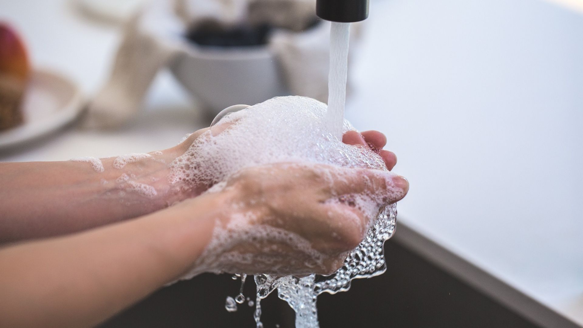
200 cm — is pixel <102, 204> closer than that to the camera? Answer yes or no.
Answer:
Yes.
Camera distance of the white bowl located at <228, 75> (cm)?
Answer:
99.4 cm.
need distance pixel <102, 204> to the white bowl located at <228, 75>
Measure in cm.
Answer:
32.0 cm.
